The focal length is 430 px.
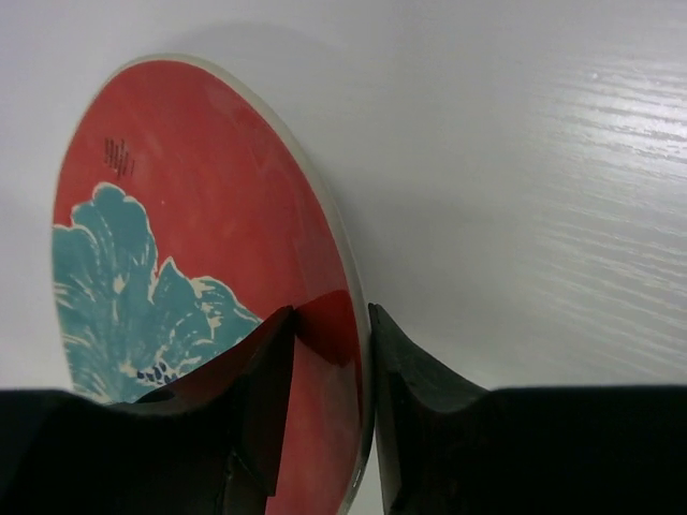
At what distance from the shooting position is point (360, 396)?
0.13m

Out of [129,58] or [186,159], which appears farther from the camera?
[129,58]

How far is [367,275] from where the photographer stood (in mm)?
177

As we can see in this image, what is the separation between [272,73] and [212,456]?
163mm

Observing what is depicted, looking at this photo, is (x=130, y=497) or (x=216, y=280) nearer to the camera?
(x=130, y=497)

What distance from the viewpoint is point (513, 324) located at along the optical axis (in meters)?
0.16

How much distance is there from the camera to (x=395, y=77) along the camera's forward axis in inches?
6.35

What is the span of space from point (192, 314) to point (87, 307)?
0.08 metres

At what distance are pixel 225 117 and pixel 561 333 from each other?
0.476 ft

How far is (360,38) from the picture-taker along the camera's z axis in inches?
6.48

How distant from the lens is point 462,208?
159 mm

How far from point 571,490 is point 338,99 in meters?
0.17

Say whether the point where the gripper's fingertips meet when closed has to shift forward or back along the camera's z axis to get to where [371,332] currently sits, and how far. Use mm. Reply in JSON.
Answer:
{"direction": "back", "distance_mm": 22}

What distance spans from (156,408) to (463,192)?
12.9 cm

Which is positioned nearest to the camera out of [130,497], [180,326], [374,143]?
[130,497]

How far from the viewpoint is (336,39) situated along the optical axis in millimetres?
168

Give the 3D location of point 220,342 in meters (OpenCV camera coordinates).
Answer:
(-0.052, 0.034, 0.176)

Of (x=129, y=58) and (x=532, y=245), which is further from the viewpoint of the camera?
(x=129, y=58)

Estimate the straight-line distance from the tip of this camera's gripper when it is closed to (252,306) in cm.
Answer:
3.2

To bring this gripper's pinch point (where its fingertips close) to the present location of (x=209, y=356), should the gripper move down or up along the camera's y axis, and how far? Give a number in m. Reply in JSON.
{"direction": "down", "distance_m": 0.022}

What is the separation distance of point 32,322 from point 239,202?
212 millimetres

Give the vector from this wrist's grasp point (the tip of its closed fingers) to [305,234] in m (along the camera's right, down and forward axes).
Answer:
(-0.008, -0.028, -0.005)

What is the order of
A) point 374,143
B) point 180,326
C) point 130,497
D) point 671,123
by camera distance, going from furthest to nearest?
point 180,326 > point 374,143 > point 671,123 > point 130,497

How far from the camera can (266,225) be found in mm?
152

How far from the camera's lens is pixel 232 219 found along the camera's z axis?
0.16 metres

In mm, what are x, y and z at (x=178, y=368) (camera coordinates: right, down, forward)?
(-77, 50, 195)

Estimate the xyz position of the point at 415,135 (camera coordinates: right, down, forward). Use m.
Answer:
(0.027, -0.048, 0.162)
